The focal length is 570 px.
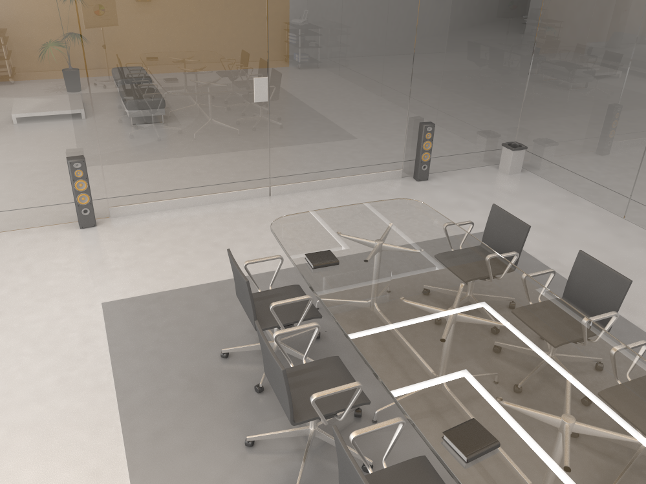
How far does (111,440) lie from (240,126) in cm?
357

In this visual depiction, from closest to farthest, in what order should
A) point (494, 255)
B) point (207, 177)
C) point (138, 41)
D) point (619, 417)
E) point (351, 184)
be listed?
point (619, 417), point (494, 255), point (138, 41), point (207, 177), point (351, 184)

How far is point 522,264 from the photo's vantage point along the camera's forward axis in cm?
527

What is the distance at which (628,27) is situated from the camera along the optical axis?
5822 millimetres

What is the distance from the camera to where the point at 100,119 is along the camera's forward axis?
539 cm

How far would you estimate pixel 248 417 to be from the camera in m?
3.49

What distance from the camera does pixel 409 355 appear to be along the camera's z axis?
2938mm

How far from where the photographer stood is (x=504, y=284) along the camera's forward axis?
3582 mm

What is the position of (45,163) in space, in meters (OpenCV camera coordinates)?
(-2.60, -0.74, 5.38)

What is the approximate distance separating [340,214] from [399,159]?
9.18ft

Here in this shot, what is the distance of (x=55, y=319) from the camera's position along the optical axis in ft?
14.1

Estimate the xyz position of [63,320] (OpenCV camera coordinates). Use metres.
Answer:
(-1.95, 0.59, 4.30)

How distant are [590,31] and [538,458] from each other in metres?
5.41

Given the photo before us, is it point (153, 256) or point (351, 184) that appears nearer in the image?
point (153, 256)

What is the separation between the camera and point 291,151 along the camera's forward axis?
6330mm

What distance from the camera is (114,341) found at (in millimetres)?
4093

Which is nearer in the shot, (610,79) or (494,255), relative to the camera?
(494,255)

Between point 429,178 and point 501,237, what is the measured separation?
9.26 ft

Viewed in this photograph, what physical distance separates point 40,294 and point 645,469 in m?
4.26

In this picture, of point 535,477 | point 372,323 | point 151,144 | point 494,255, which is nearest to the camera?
point 535,477

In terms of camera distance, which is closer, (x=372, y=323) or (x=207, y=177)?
(x=372, y=323)

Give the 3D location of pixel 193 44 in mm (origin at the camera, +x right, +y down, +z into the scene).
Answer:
(-1227, -1869, 5420)

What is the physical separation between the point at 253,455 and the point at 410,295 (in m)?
1.29
